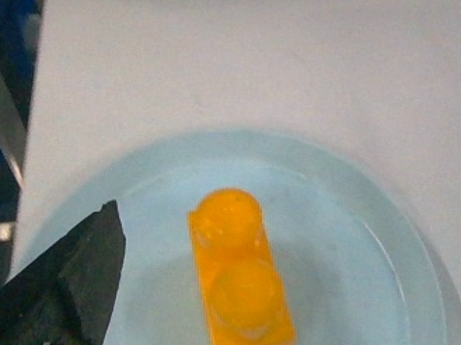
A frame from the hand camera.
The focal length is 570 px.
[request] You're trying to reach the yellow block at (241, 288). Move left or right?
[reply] Left!
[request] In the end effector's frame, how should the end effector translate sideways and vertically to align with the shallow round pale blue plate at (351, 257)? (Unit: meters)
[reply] In the gripper frame, pointing the fingers straight at the shallow round pale blue plate at (351, 257) calls for a shift of 0.017 m to the right and 0.127 m down.
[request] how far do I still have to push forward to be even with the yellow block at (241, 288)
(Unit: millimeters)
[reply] It's 62 mm.
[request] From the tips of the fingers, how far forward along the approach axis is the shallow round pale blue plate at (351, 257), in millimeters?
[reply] Estimated 120 mm.
